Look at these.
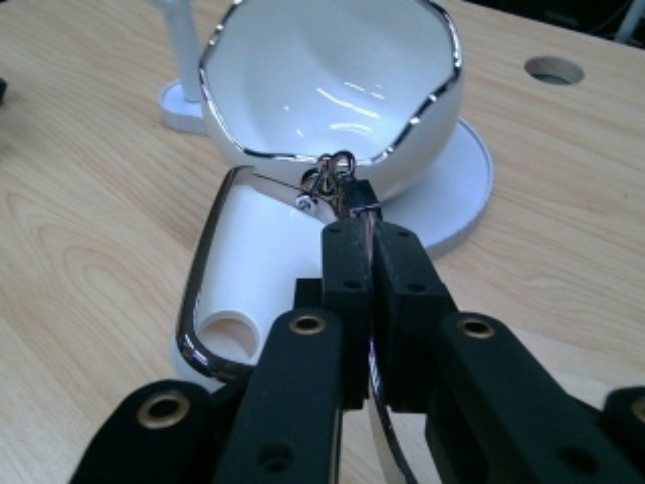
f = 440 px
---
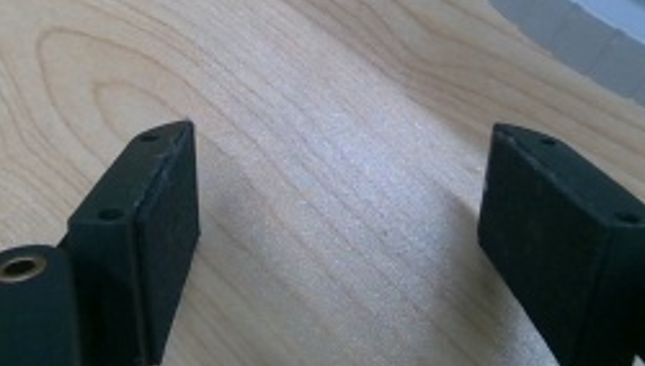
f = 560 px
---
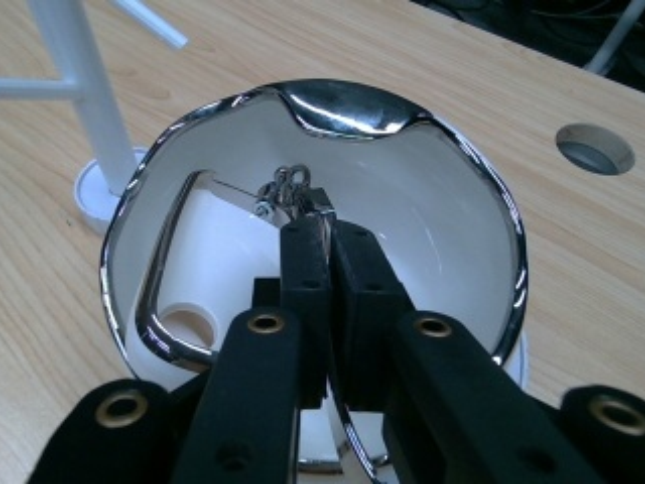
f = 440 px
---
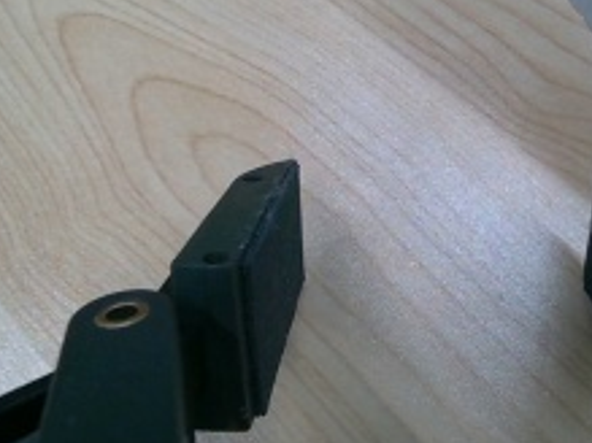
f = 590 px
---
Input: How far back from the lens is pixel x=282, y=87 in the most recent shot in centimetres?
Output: It's 13.0 centimetres away.
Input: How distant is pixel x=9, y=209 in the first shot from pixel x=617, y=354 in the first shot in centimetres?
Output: Approximately 36.2 centimetres.
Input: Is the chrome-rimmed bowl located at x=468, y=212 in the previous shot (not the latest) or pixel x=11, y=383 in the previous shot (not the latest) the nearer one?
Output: That would be the chrome-rimmed bowl located at x=468, y=212 in the previous shot (not the latest).
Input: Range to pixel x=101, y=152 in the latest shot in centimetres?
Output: Pixel x=101, y=152 in the latest shot sits about 12.9 centimetres away.
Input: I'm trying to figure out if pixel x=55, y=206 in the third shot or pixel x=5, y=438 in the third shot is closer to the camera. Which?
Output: It's pixel x=5, y=438 in the third shot.
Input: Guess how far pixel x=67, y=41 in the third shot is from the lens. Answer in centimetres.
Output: Around 16.7 centimetres.
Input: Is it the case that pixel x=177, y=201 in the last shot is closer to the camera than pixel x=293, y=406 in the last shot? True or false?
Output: false
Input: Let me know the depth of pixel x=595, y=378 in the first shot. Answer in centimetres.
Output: 20.1 centimetres.
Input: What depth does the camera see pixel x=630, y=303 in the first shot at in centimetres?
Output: 22.6 centimetres or so.
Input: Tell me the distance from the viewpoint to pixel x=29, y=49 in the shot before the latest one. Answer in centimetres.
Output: It's roughly 33.4 centimetres from the lens.
